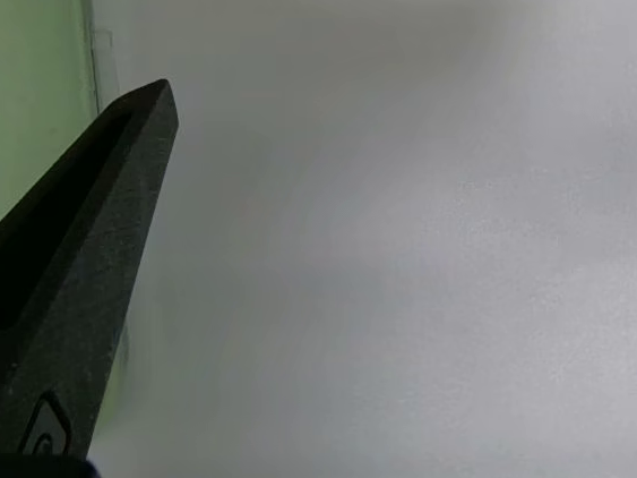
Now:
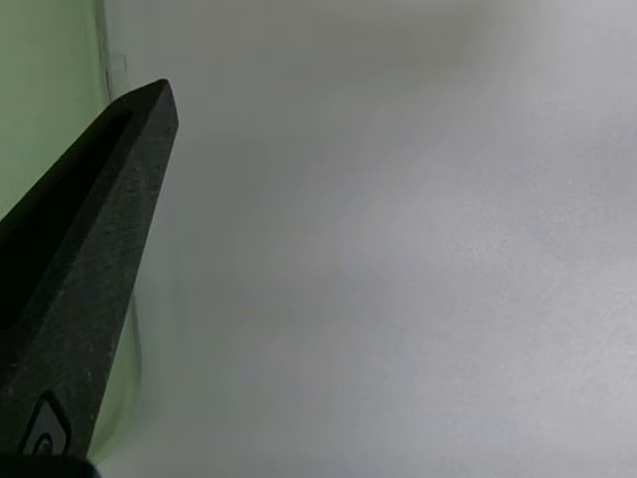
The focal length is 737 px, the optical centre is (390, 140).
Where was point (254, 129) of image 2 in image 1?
[245, 112]
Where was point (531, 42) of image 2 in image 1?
[526, 23]
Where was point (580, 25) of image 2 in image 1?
[577, 6]
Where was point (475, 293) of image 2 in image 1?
[470, 278]
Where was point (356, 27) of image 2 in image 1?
[349, 8]
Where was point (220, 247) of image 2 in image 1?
[211, 232]
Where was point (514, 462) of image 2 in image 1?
[509, 448]
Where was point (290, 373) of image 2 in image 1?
[282, 359]
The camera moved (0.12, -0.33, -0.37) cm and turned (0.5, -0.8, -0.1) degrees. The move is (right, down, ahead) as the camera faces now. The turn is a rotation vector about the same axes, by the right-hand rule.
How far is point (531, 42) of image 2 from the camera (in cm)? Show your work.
In image 1: (526, 23)
Lens distortion: small
Corrected for the turn = (526, 23) rotated by (-0.5, 0.8, 0.1) degrees = (537, 30)
Disparity in y = 30 - 42 = -12 px
Pixels from centre = 30 - 140 = -110 px
Depth = (focal length · move down - pixels from centre · move ahead) / disparity = (737 · (-0.33) - (-110) · (-0.37)) / (-12) = (-243.21 - 40.7) / (-12) = -283.91 / (-12) = 23.7 cm
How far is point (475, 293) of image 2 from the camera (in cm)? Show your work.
In image 1: (470, 278)
Lens distortion: small
Corrected for the turn = (470, 278) rotated by (-0.5, 0.8, 0.1) degrees = (480, 285)
Disparity in y = 285 - 293 = -8 px, too small to triangulate
Depth ≈ 24.4 cm
